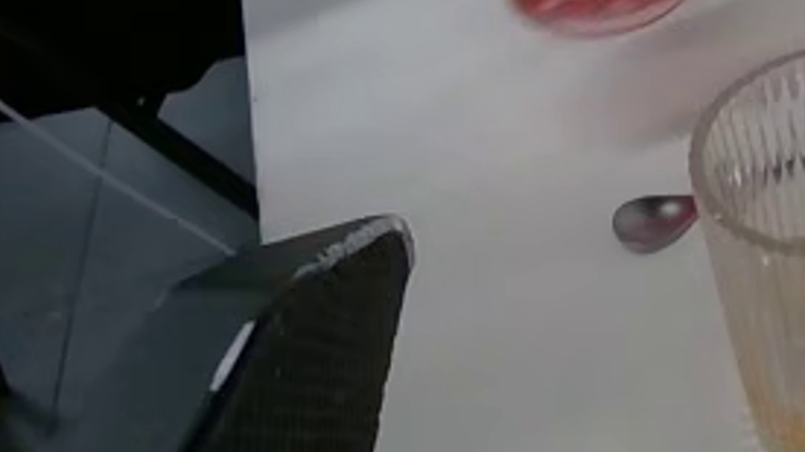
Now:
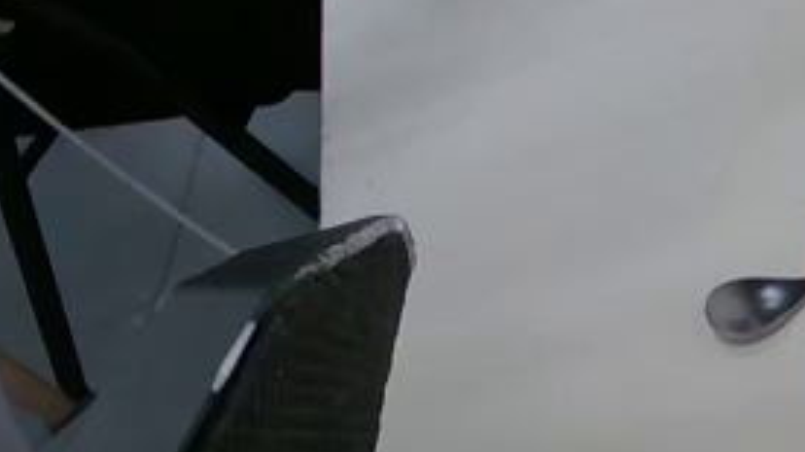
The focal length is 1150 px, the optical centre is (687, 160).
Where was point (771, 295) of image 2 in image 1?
[671, 209]
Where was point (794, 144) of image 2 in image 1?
[685, 80]
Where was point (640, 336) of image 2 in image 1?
[555, 253]
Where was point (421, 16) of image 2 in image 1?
out of view
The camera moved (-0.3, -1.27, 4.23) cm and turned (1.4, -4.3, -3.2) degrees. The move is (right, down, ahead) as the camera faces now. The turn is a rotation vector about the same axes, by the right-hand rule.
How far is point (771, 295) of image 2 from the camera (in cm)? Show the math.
Match in image 1: (671, 209)
Lens distortion: small
Corrected for the turn = (671, 209) rotated by (-1.4, 4.3, 3.2) degrees = (754, 239)
Disparity in y = 239 - 295 = -56 px
Pixels from centre = 239 - 160 = 79 px
Depth = (focal length * move down - pixels from centre * move ahead) / disparity = (1150 * (-1.27) - 79 * 4.23) / (-56) = (-1460.5 - 334.17) / (-56) = -1794.67 / (-56) = 32.0 cm
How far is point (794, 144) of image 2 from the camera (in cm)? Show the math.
Match in image 1: (685, 80)
Lens distortion: small
Corrected for the turn = (685, 80) rotated by (-1.4, 4.3, 3.2) degrees = (775, 110)
Disparity in y = 110 - 144 = -34 px
Pixels from centre = 110 - 160 = -50 px
Depth = (focal length * move down - pixels from centre * move ahead) / disparity = (1150 * (-1.27) - (-50) * 4.23) / (-34) = (-1460.5 - (-211.5)) / (-34) = -1249 / (-34) = 36.7 cm
